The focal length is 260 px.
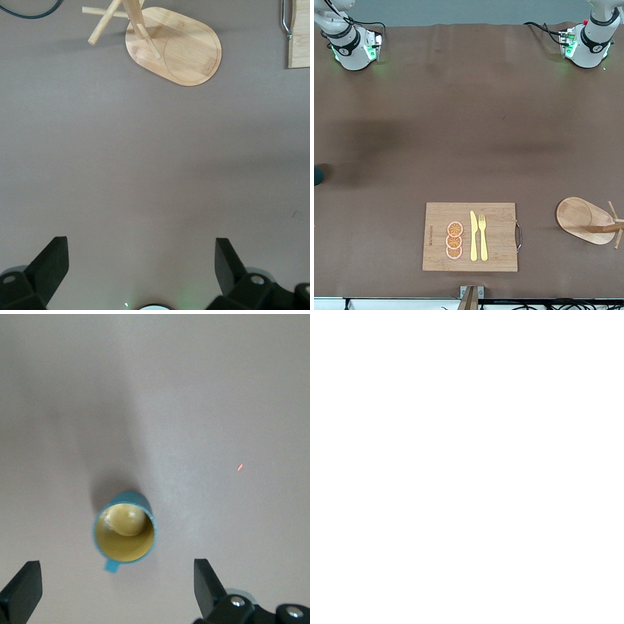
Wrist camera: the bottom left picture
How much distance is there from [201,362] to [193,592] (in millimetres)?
363

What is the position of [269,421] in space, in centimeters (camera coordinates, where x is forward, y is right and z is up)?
(41.1, 17.5, 7.3)

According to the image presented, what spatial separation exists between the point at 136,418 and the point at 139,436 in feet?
0.09

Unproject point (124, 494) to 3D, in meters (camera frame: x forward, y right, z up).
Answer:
(0.390, -0.047, -0.038)

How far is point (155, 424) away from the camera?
403 mm

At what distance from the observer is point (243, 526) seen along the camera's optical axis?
420mm

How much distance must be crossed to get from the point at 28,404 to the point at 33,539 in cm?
21.7

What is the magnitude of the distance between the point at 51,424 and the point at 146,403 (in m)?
0.15

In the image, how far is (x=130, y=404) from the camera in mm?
399

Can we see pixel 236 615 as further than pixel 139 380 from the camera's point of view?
No

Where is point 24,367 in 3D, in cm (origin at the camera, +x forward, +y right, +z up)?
(38.6, -20.3, 15.9)

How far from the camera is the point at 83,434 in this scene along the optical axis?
0.40m

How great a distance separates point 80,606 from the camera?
1.365 ft

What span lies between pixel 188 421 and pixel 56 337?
0.24 m

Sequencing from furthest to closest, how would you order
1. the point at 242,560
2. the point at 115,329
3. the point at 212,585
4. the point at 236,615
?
the point at 242,560 > the point at 115,329 > the point at 212,585 > the point at 236,615

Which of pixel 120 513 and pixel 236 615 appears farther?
pixel 120 513

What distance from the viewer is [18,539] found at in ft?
1.32

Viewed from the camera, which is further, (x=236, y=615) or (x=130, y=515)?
(x=130, y=515)

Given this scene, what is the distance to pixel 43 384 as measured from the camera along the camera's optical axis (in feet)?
1.28

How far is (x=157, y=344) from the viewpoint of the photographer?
0.40 meters

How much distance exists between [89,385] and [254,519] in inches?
13.12

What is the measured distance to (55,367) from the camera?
1.276ft

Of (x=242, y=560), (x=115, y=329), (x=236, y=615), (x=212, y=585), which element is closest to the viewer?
(x=236, y=615)
